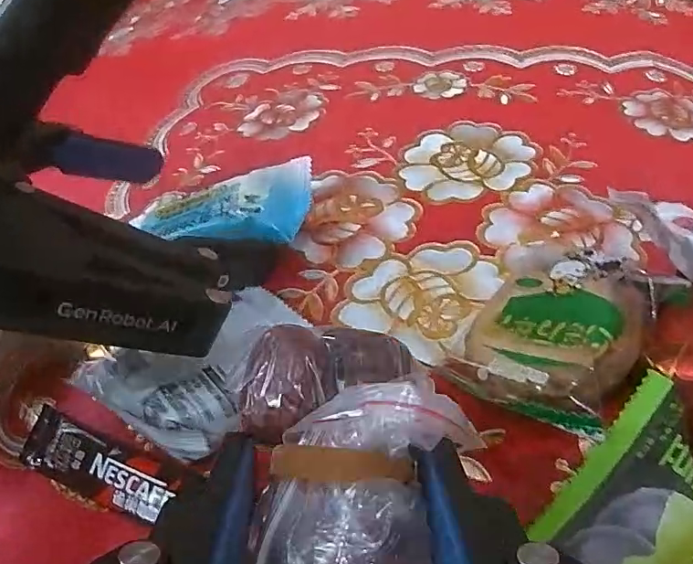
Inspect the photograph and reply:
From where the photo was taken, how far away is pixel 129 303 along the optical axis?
13.9 cm

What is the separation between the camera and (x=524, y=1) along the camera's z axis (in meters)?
0.325

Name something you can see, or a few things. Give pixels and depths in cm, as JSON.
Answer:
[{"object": "green round-cake packet", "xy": [552, 335], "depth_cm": 14.2}, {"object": "Nescafe stick", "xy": [105, 462], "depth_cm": 17.5}]

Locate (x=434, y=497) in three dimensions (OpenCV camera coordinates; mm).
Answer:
(16, 39, 97)

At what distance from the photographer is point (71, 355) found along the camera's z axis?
223 millimetres

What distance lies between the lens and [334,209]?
0.238 m

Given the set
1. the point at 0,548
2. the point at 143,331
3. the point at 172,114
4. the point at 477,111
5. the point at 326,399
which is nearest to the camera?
the point at 326,399

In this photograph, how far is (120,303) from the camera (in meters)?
0.138

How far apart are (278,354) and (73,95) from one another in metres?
0.387

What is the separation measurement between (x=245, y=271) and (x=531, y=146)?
0.136 metres

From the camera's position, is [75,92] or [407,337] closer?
[407,337]

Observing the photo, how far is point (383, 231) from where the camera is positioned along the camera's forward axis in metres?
0.224

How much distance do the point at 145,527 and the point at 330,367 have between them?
10.0 cm

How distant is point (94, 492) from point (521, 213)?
19.0cm

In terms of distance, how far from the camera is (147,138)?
32.0 cm

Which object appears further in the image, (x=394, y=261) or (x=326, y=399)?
(x=394, y=261)

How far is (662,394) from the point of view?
0.123 metres

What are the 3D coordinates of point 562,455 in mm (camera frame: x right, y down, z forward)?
(65, 51, 153)
